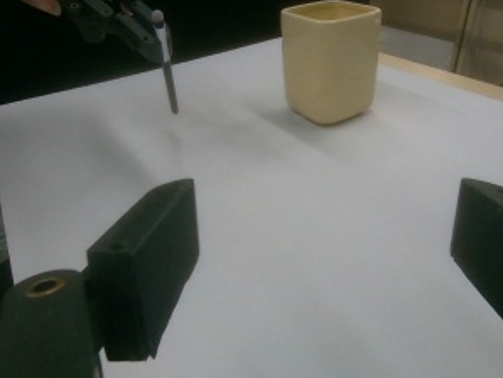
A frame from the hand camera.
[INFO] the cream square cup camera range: 13.3 inches
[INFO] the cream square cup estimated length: 5.6 inches
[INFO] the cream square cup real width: 3.8 inches
